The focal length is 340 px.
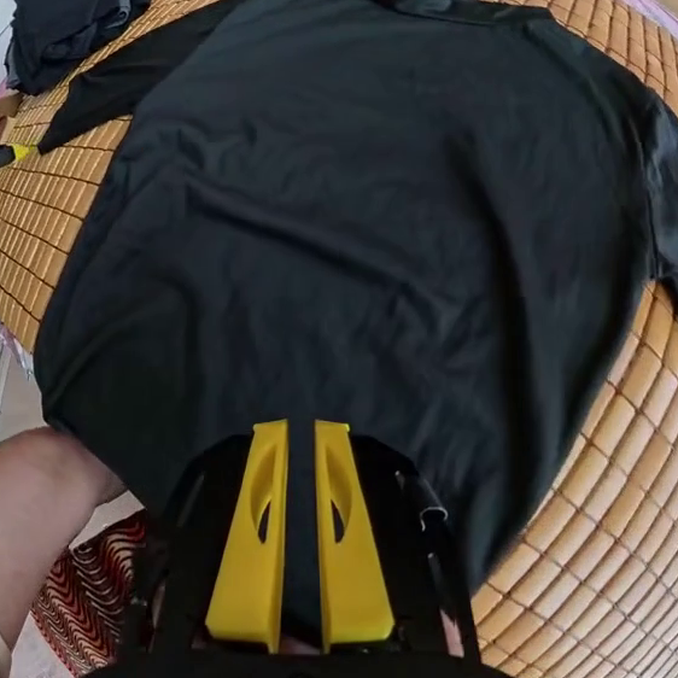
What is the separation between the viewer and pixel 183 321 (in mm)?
281

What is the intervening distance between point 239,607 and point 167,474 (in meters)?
0.27

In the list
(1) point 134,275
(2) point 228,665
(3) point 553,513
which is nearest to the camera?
(2) point 228,665

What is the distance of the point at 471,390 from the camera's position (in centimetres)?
23.8

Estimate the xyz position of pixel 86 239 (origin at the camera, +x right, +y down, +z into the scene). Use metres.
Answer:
(-0.284, -0.133, 0.321)

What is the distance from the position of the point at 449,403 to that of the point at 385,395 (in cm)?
4.8

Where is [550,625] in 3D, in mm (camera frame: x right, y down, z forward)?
(207, 239, 197)

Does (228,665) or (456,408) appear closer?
(228,665)

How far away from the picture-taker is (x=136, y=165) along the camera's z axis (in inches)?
12.41

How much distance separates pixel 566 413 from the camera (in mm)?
221

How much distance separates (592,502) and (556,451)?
6.5 centimetres

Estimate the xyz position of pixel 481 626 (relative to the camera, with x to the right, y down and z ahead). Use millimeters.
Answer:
(137, 239, 208)

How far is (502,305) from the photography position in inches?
9.55

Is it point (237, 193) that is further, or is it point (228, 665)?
point (237, 193)

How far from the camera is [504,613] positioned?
20.8 cm

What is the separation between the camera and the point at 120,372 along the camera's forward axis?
11.27 inches

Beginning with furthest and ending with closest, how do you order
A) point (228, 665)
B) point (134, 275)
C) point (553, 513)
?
point (134, 275)
point (553, 513)
point (228, 665)

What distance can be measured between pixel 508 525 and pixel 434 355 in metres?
0.14

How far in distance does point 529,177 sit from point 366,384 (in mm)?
226

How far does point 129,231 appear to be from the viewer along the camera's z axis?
1.001 ft

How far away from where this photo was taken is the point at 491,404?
0.765 feet

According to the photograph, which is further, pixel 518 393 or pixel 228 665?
pixel 518 393

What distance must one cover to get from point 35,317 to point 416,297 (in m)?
0.45
